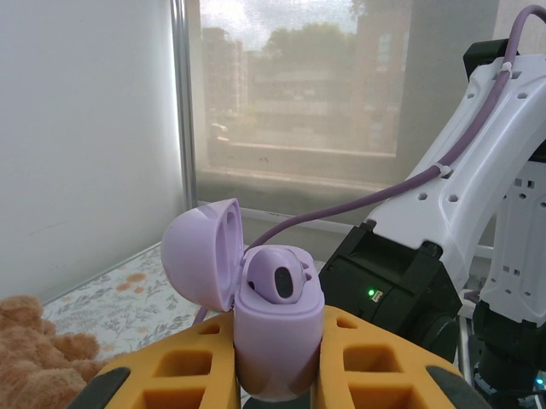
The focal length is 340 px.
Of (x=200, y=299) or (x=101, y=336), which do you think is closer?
(x=200, y=299)

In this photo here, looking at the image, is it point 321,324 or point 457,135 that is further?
point 457,135

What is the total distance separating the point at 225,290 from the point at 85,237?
79.1cm

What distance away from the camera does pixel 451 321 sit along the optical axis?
0.599 feet

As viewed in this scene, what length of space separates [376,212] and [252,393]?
187 mm

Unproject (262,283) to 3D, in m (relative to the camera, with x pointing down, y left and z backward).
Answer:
(0.017, 0.001, -0.072)

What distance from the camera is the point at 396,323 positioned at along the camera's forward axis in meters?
0.182

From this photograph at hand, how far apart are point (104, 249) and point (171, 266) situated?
82.5cm

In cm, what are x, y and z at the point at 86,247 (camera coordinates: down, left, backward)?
(9.8, 41.6, -75.9)

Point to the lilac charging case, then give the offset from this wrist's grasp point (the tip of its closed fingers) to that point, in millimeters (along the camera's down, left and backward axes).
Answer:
(278,354), offset (-4, 0, 25)

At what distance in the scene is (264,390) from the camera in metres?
0.072

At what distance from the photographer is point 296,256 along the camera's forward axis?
0.276ft

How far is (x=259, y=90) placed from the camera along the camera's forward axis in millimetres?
884

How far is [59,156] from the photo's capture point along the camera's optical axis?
673mm

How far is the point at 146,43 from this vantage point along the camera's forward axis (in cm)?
81.9

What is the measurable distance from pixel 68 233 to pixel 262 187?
1.631 feet

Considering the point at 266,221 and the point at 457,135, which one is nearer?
the point at 457,135

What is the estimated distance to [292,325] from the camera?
0.067 meters
